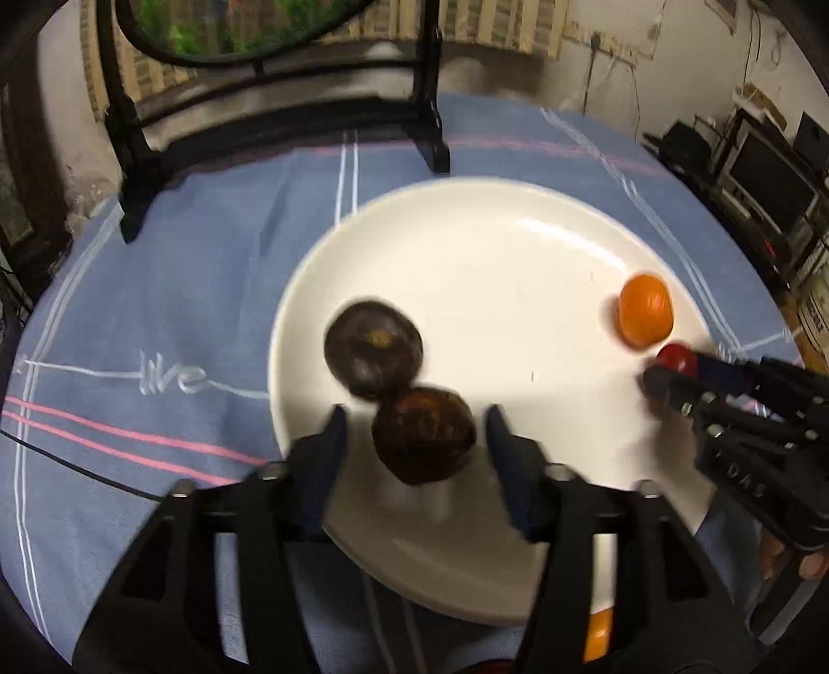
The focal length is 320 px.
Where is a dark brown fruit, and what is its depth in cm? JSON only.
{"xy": [373, 350], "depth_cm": 13.2}
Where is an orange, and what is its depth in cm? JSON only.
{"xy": [645, 310], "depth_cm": 14.6}
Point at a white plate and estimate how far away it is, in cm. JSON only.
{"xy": [492, 260], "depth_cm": 19.7}
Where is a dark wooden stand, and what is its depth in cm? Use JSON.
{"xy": [430, 130], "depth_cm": 27.7}
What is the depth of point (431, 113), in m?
0.269
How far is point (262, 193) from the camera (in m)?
0.243
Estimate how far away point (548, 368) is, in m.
0.159
